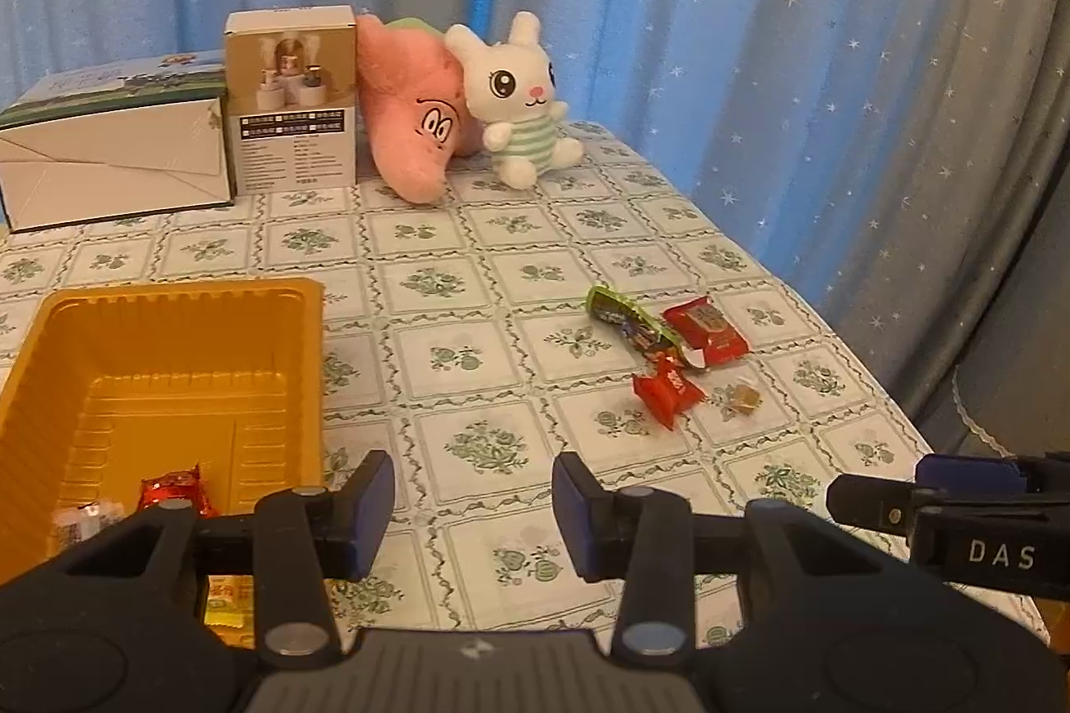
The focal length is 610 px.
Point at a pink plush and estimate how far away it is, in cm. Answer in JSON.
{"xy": [412, 82], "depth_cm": 62.3}
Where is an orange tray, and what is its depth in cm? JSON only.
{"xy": [131, 384], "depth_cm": 40.4}
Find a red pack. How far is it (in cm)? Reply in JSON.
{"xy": [697, 321], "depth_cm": 48.2}
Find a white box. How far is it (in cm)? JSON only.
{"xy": [113, 140], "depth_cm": 51.9}
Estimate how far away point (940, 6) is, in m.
0.752
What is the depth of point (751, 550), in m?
0.081
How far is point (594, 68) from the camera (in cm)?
84.4
